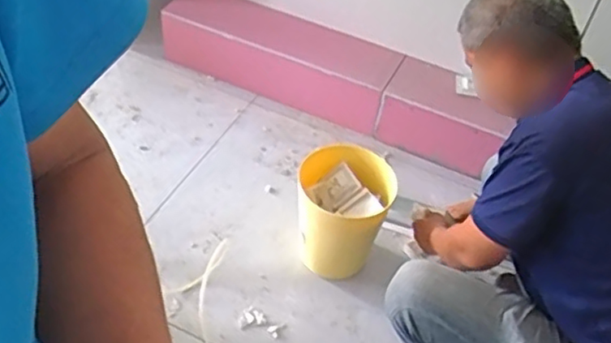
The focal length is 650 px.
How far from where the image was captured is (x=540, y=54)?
1076 mm

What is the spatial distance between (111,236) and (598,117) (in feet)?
2.826

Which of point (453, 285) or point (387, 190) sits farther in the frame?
point (387, 190)

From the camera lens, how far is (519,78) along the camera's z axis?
109.5cm

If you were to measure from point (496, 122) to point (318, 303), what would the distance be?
0.647 metres

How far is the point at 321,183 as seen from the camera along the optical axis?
1488 mm

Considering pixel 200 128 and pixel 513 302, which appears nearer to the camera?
pixel 513 302

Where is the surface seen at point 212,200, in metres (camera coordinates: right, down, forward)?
(-0.241, 0.076, 1.668)

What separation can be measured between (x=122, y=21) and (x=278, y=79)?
157.2 centimetres

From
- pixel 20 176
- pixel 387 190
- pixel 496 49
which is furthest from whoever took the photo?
pixel 387 190

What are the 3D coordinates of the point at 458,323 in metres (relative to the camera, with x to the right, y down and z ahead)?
(0.254, 0.251, 1.066)

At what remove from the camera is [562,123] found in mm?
1050

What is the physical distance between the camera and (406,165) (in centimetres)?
180.9

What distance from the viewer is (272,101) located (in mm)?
1884

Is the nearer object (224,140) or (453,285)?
(453,285)

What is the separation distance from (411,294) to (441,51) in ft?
2.702

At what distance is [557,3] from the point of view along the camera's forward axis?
1.034m

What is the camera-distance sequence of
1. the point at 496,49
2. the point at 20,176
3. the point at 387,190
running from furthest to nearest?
the point at 387,190
the point at 496,49
the point at 20,176

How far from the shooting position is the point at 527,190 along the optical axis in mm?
1013

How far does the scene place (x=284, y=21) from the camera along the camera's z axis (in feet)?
6.036

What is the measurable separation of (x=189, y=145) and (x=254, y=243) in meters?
0.371

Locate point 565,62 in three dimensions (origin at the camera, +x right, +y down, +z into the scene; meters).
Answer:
(0.430, -0.181, 1.067)

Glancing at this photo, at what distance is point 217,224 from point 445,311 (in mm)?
726
